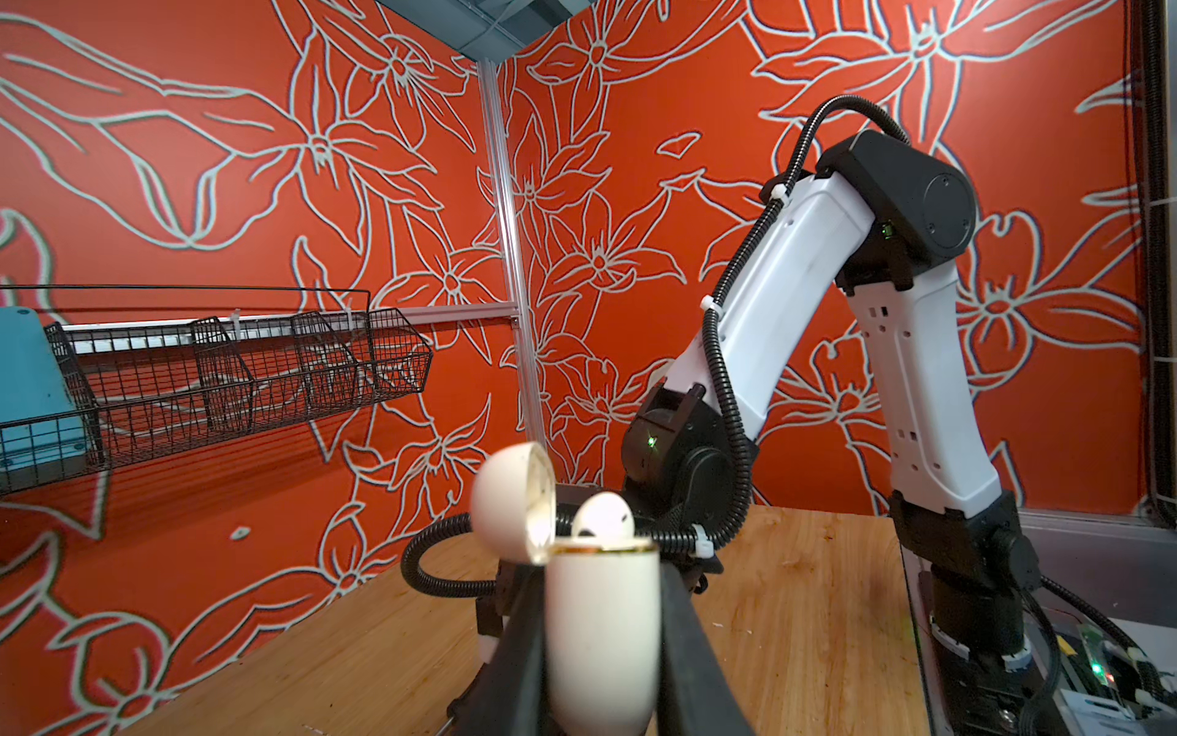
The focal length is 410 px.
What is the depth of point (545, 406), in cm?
103.9
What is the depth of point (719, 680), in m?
0.065
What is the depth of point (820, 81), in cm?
65.8
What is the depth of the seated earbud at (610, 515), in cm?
7.9
